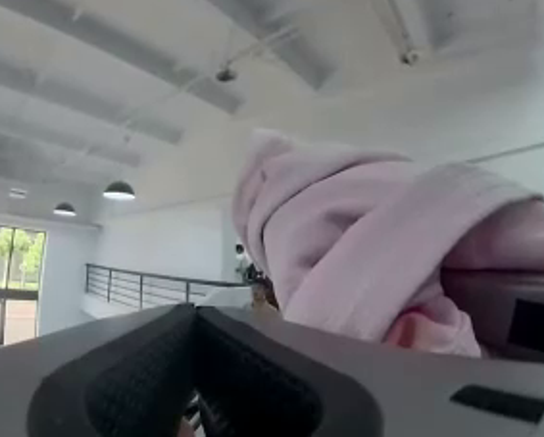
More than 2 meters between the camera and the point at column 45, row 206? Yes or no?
Yes

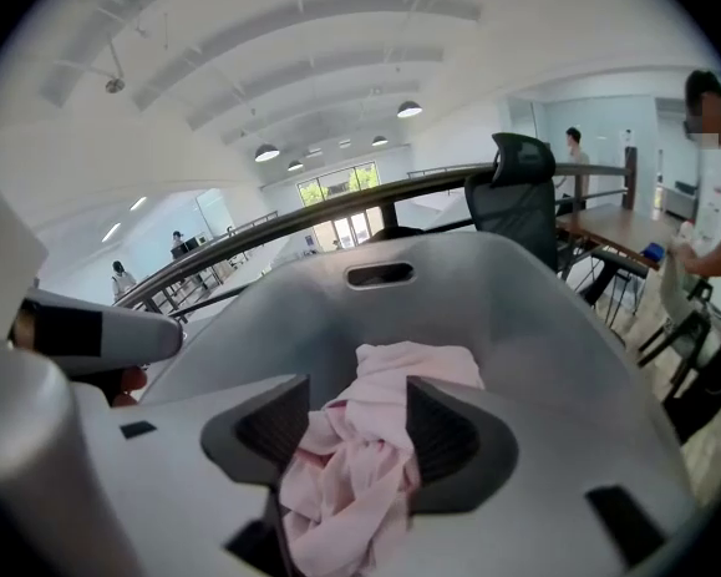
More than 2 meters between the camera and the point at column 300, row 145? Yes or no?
Yes

